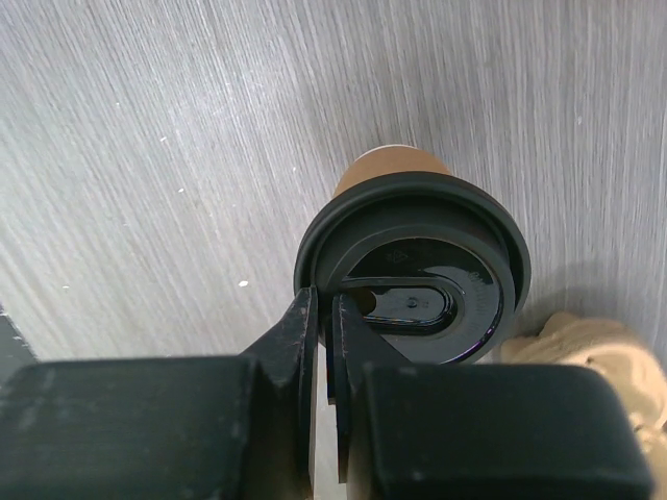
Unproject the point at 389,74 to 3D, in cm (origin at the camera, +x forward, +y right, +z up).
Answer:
(24.5, 3.3, 10.6)

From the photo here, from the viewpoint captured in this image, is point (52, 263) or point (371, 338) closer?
point (371, 338)

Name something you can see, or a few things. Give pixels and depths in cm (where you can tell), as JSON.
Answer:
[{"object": "black lid", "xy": [417, 245], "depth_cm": 13.3}, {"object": "upright takeout coffee", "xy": [388, 167]}]

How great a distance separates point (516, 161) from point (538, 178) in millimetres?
20

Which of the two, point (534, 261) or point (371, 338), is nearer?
point (371, 338)

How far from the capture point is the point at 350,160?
0.877 feet

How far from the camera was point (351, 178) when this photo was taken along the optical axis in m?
0.175

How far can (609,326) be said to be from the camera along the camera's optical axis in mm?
268

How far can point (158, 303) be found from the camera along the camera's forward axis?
0.314m

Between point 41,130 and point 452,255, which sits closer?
point 452,255

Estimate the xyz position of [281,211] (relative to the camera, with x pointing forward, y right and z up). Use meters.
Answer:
(0.282, -0.037, 0.026)

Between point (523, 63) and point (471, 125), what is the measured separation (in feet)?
0.148

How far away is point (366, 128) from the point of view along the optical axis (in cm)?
25.9

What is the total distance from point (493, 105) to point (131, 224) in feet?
0.835

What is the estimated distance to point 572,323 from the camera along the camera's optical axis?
11.12 inches

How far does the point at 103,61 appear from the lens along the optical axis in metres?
0.240

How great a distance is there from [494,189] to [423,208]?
0.167 m

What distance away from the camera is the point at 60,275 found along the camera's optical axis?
11.89 inches
